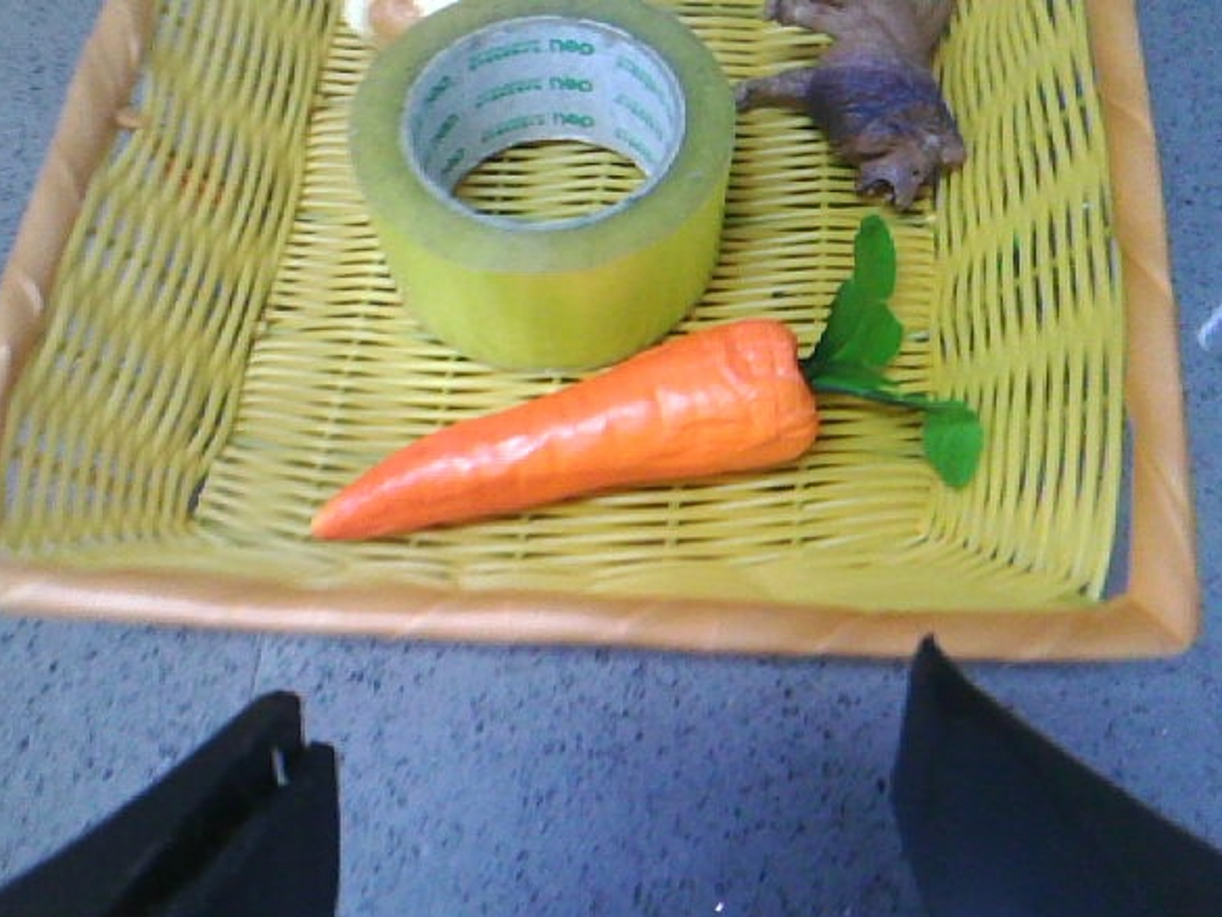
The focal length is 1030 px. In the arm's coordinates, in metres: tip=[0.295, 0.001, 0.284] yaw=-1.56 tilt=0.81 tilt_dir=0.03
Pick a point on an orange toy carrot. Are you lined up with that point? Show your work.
Orange toy carrot: pixel (717, 397)
Going straight down, the gripper lands at: (629, 883)
Gap right in the picture ~ 0.027 m
Gap up in the picture ~ 0.115 m
Picture right, in the arm's axes = (cos(yaw), sin(yaw)) = (cos(-1.56), sin(-1.56)) = (0.011, -1.000)
Picture up, in the arm's axes = (-sin(yaw), cos(yaw)) = (1.000, 0.011)
Move = gap right * picture right + gap up * picture up = 0.027 * (0.011, -1.000) + 0.115 * (1.000, 0.011) = (0.115, -0.026) m
Target = tip + move = (0.295, 0.001) + (0.115, -0.026) = (0.410, -0.025) m
Length of the move = sqrt(0.115**2 + (-0.026)**2) = 0.118 m
Lined up (within 0.02 m)? 0.118 >= 0.02, so no
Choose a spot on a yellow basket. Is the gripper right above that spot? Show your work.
Yellow basket: pixel (203, 354)
Going straight down, the gripper lands at: (629, 883)
Gap right in the picture ~ -0.121 m
Gap up in the picture ~ 0.146 m
Picture right, in the arm's axes = (cos(yaw), sin(yaw)) = (cos(-1.56), sin(-1.56)) = (0.011, -1.000)
Picture up, in the arm's axes = (-sin(yaw), cos(yaw)) = (1.000, 0.011)
Move = gap right * picture right + gap up * picture up = -0.121 * (0.011, -1.000) + 0.146 * (1.000, 0.011) = (0.145, 0.123) m
Target = tip + move = (0.295, 0.001) + (0.145, 0.123) = (0.440, 0.124) m
Length of the move = sqrt(0.145**2 + 0.123**2) = 0.190 m
Lined up (within 0.02 m)? 0.190 >= 0.02, so no
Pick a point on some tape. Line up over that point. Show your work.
Tape: pixel (485, 78)
Going straight down, the gripper lands at: (629, 883)
Gap right in the picture ~ -0.037 m
Gap up in the picture ~ 0.234 m
Picture right, in the arm's axes = (cos(yaw), sin(yaw)) = (cos(-1.56), sin(-1.56)) = (0.011, -1.000)
Picture up, in the arm's axes = (-sin(yaw), cos(yaw)) = (1.000, 0.011)
Move = gap right * picture right + gap up * picture up = -0.037 * (0.011, -1.000) + 0.234 * (1.000, 0.011) = (0.234, 0.040) m
Target = tip + move = (0.295, 0.001) + (0.234, 0.040) = (0.529, 0.041) m
Length of the move = sqrt(0.234**2 + 0.040**2) = 0.237 m
Already lined up (within 0.02 m)? 0.237 >= 0.02, so no
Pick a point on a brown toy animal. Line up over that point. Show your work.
Brown toy animal: pixel (872, 95)
Going straight down, the gripper lands at: (629, 883)
Gap right in the picture ~ 0.083 m
Gap up in the picture ~ 0.227 m
Picture right, in the arm's axes = (cos(yaw), sin(yaw)) = (cos(-1.56), sin(-1.56)) = (0.011, -1.000)
Picture up, in the arm's axes = (-sin(yaw), cos(yaw)) = (1.000, 0.011)
Move = gap right * picture right + gap up * picture up = 0.083 * (0.011, -1.000) + 0.227 * (1.000, 0.011) = (0.228, -0.081) m
Target = tip + move = (0.295, 0.001) + (0.228, -0.081) = (0.523, -0.080) m
Length of the move = sqrt(0.228**2 + (-0.081)**2) = 0.242 m
Already lined up (within 0.02 m)? 0.242 >= 0.02, so no
